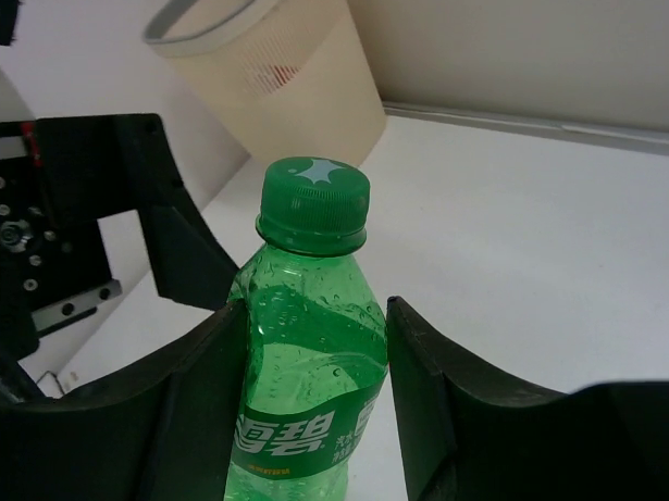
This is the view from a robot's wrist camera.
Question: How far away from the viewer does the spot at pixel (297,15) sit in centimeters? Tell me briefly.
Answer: The distance between the lens and the spot at pixel (297,15) is 51.6 centimetres.

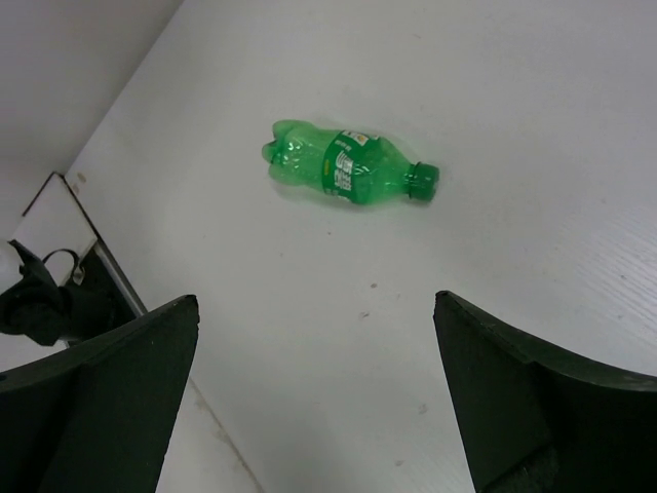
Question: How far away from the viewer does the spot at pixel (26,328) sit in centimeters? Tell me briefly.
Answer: The distance between the lens and the spot at pixel (26,328) is 40.8 centimetres.

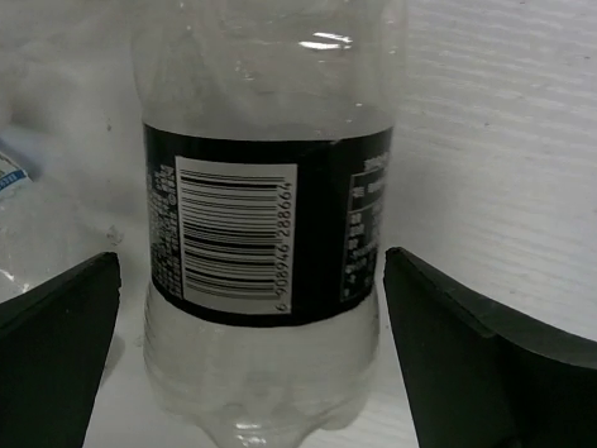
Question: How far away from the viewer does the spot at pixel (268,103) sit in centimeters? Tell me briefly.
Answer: The distance between the lens and the spot at pixel (268,103) is 8.7 centimetres.

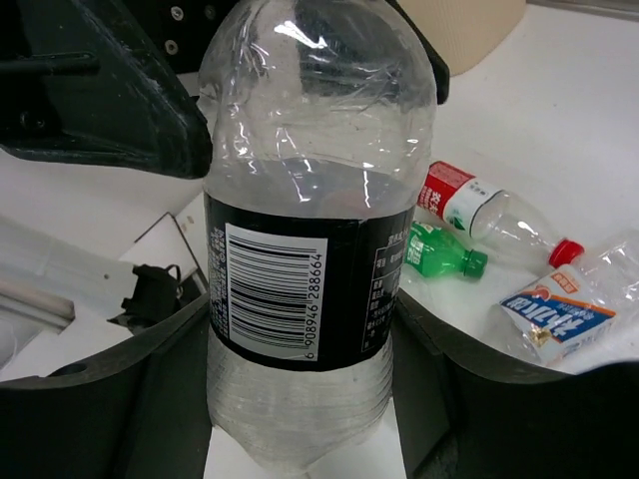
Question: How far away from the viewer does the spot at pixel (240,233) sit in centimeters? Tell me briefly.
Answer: The distance between the lens and the spot at pixel (240,233) is 9.1 centimetres.

